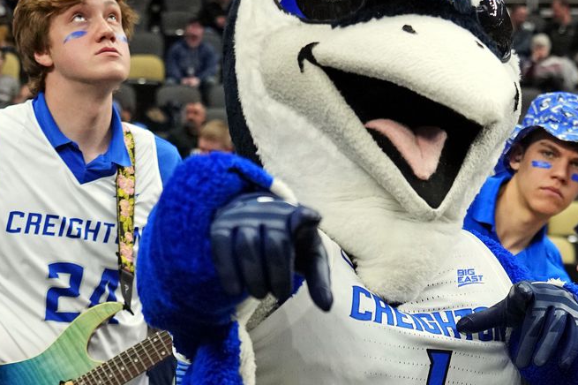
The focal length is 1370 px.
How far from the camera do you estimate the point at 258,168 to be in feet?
5.06

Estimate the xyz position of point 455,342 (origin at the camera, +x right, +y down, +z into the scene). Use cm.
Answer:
(22, 20, 177)

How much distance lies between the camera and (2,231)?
109 inches

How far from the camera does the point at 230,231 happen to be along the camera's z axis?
1.43 m

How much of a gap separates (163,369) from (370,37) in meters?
2.78

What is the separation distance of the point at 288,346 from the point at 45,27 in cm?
133

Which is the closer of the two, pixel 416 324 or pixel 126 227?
pixel 416 324

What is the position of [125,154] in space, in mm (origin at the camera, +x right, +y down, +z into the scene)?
(-345, -81, 2905)

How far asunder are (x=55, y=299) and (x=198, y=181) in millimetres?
1349

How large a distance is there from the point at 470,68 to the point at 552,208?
5.51 feet

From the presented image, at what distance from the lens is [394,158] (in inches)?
69.1

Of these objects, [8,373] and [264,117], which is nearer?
[264,117]

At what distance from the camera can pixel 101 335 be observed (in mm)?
2821

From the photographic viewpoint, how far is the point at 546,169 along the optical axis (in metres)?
3.38

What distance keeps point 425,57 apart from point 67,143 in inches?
50.8

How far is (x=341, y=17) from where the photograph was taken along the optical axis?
178cm

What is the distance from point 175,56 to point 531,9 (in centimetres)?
452

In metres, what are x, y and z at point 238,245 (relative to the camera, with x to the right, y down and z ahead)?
(-0.05, 0.05, 1.41)

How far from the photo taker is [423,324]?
177cm

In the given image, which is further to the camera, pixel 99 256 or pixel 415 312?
pixel 99 256

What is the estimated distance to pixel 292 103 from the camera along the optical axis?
1.80 metres
